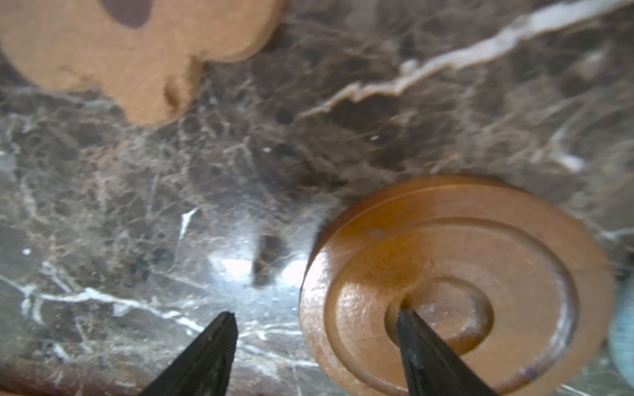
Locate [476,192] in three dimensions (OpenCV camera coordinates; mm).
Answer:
(50, -1, 70)

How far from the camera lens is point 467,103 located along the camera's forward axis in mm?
69

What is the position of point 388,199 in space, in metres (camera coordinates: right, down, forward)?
(0.024, 0.001, 0.075)

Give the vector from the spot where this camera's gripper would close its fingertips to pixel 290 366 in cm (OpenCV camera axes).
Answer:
(-1.3, 3.6, 2.7)

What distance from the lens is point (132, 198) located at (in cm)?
9.7

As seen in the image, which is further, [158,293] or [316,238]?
[158,293]

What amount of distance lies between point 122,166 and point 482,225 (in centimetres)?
13.9

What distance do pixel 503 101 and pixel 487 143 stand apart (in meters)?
0.012

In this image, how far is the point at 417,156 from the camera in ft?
0.249

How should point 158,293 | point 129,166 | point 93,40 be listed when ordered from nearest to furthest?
point 93,40 < point 129,166 < point 158,293

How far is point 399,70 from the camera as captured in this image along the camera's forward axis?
0.068 metres

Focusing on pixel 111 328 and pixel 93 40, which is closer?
pixel 93 40

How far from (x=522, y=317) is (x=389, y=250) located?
5.7cm

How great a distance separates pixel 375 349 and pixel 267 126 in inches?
3.83

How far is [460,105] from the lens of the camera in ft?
0.227

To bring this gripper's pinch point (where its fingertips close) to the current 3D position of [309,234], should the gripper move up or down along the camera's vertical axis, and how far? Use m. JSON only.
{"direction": "up", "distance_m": 0.036}

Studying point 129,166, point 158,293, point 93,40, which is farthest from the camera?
point 158,293

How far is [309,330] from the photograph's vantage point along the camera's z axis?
0.313ft

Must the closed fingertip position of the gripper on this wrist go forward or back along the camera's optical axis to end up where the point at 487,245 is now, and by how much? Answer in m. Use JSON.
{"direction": "back", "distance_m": 0.019}

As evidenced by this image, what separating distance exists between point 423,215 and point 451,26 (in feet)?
0.173

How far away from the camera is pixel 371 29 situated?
2.58 inches

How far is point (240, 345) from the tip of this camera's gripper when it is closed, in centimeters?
5.4

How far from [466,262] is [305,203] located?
61 millimetres

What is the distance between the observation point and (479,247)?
76mm

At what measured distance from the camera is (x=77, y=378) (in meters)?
0.157

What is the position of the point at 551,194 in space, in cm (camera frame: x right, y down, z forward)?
(7.9, -0.1, 7.4)

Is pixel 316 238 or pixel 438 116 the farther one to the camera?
pixel 316 238
